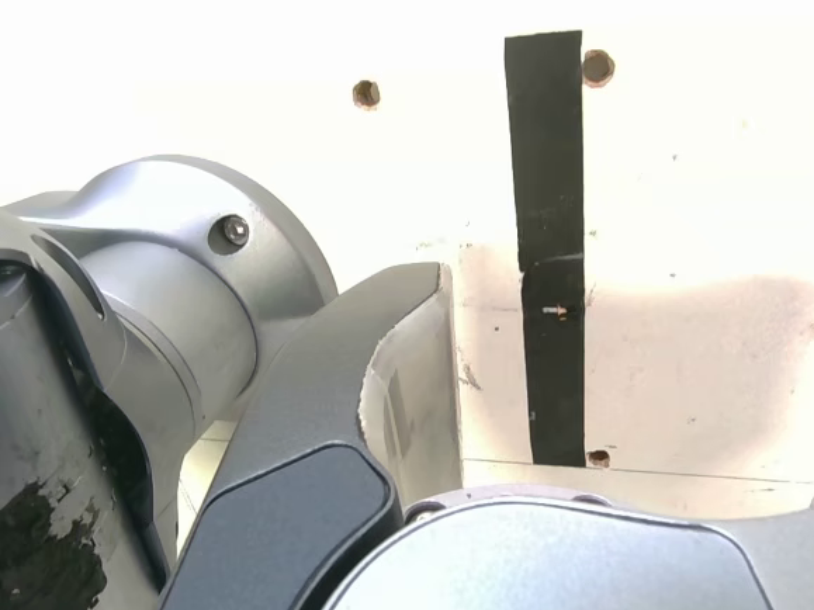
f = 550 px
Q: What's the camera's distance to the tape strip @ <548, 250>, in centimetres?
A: The tape strip @ <548, 250> lies at roughly 17.0 centimetres from the camera.
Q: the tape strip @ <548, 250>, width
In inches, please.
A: Measured across, the tape strip @ <548, 250> comes to 0.8 inches.
